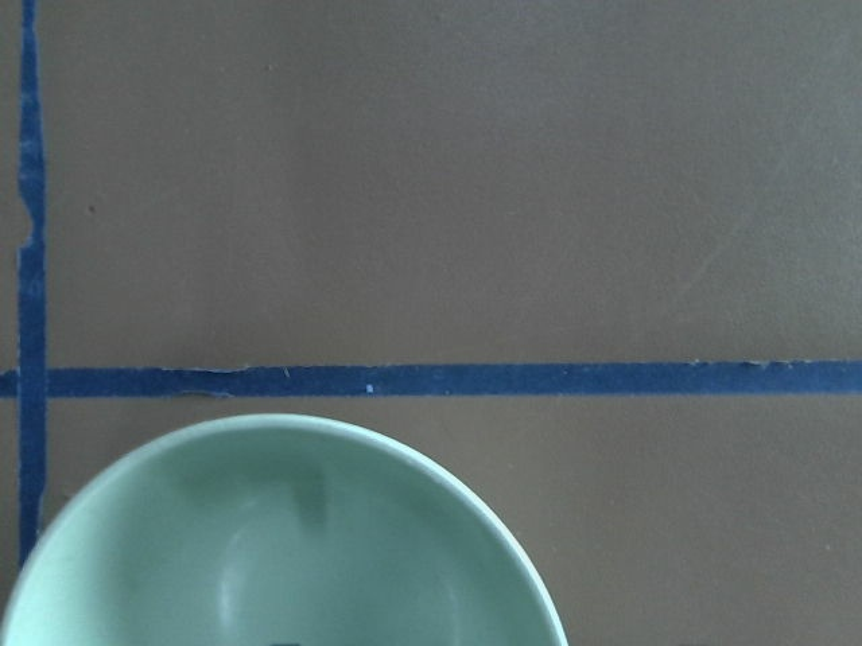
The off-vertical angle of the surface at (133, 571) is 40°.
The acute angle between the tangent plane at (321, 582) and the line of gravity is 86°.
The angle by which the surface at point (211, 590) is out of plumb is 61°.
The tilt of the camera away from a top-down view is 5°.
